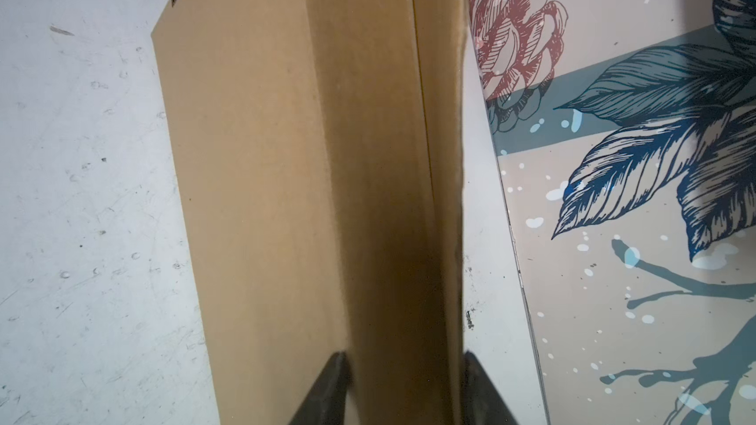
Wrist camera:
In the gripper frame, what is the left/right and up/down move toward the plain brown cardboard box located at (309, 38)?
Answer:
2.7 cm to the left / 8.7 cm up
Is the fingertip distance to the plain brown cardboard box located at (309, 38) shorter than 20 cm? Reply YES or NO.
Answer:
YES
